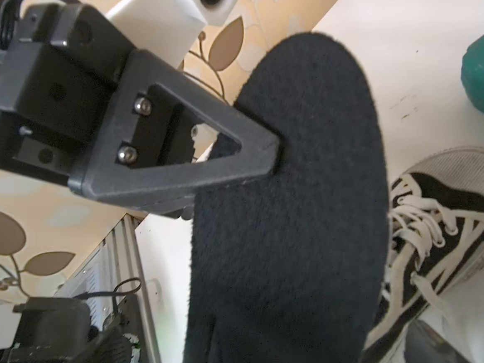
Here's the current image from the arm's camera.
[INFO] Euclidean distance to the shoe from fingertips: 0.22 m
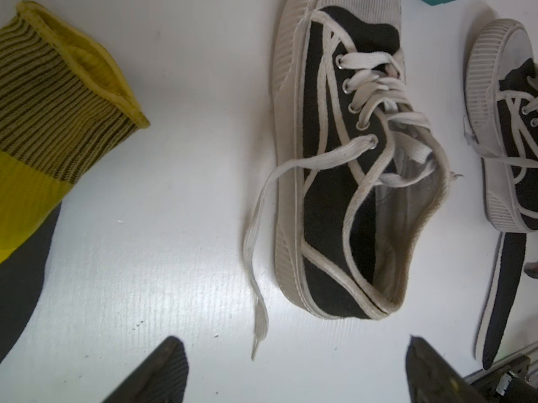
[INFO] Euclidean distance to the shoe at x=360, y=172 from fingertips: 0.09 m
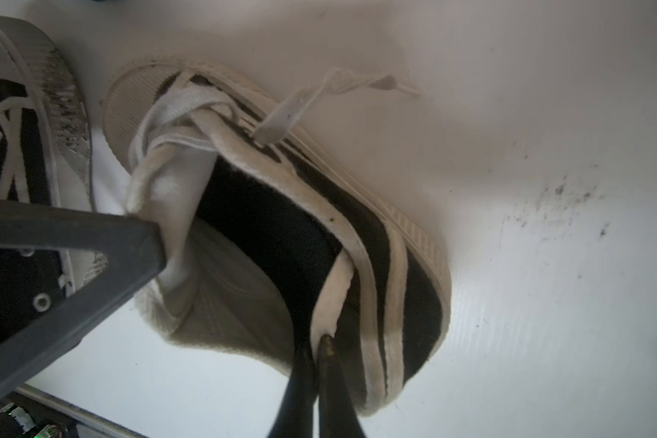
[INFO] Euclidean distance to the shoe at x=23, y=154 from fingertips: 0.25 m
